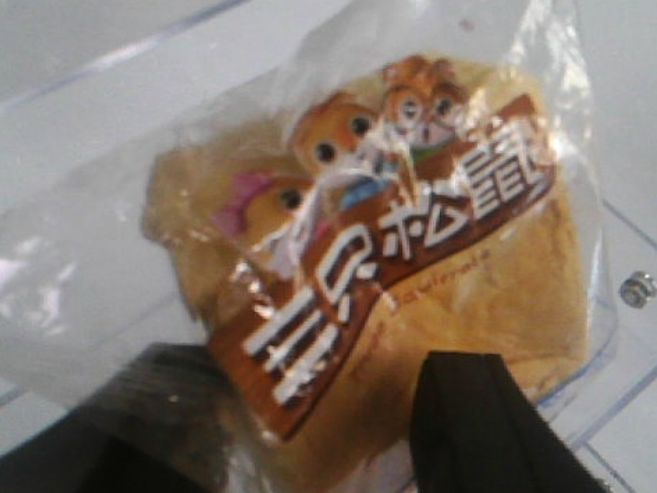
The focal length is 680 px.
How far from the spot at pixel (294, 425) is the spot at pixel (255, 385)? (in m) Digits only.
0.01

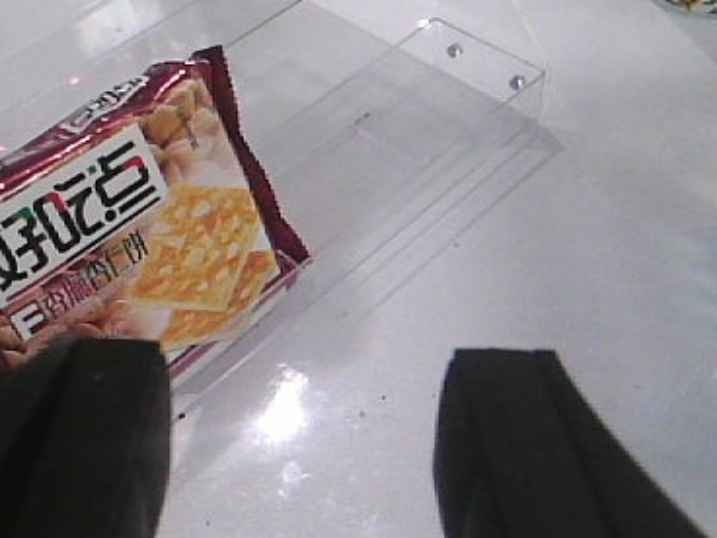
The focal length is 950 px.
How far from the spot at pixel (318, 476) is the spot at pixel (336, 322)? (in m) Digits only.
0.08

